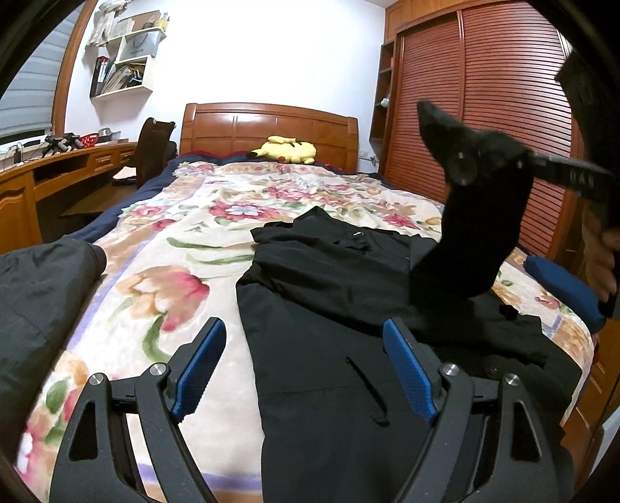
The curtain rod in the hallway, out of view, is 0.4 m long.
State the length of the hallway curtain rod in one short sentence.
The hallway curtain rod is 0.4 m long.
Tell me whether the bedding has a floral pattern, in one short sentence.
Yes, the bedding has a floral pattern.
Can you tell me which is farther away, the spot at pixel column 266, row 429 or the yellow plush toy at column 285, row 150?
the yellow plush toy at column 285, row 150
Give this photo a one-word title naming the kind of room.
Bedroom
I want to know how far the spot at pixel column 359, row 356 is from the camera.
21.2 cm
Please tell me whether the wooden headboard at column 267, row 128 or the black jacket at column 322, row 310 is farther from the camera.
the wooden headboard
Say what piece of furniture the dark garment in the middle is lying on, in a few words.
On the bed.
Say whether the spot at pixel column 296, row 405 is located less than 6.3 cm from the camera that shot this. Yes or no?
no
